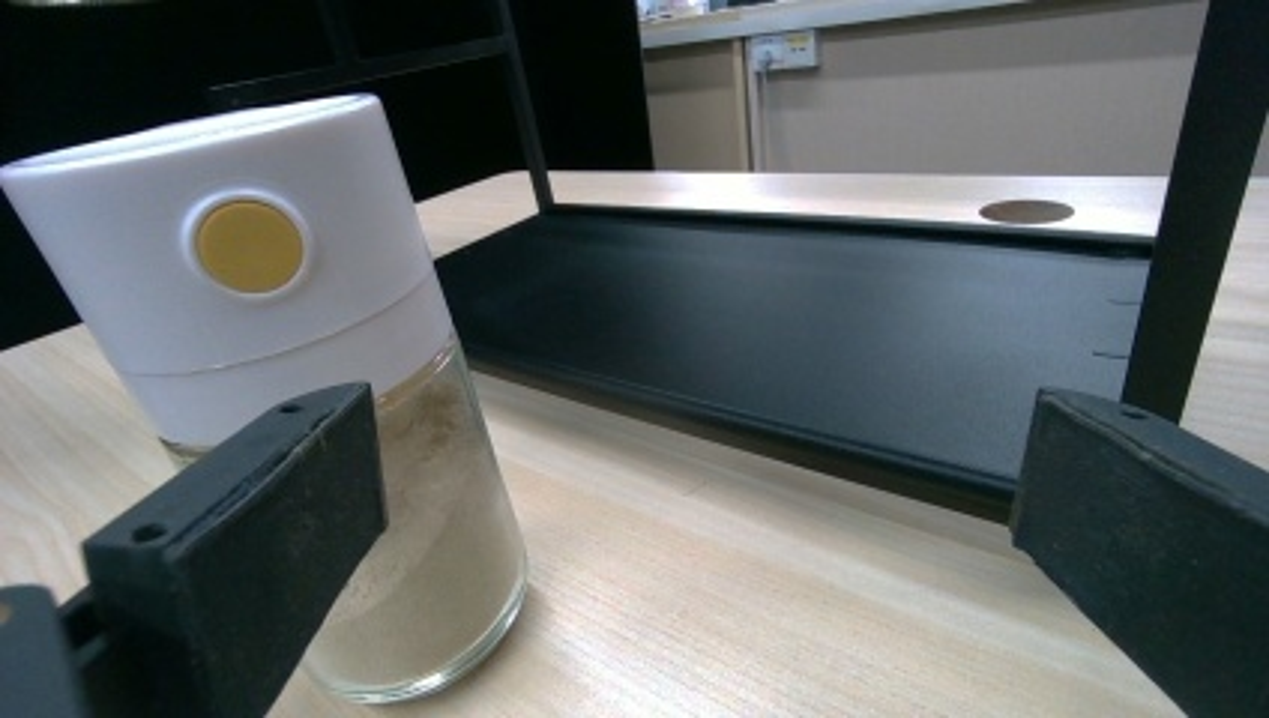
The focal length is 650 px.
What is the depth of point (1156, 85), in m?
1.207
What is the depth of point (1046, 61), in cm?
125.4
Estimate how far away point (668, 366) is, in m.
0.286
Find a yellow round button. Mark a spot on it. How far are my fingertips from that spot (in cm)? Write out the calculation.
Where the fingertips would meet: at (684, 397), depth ≈ 11.2 cm
Yellow round button: at (249, 243), depth ≈ 11.2 cm
Forward = object depth - fingertip depth = 11.2 - 11.2 = 0.0 cm
Right of the fingertips ≈ -7.5 cm
Down from the fingertips ≈ -2.6 cm
Total distance = √(forward² + right² + down²) = √(0.0² + (-7.5)² + (-2.6)²) = 7.9 cm
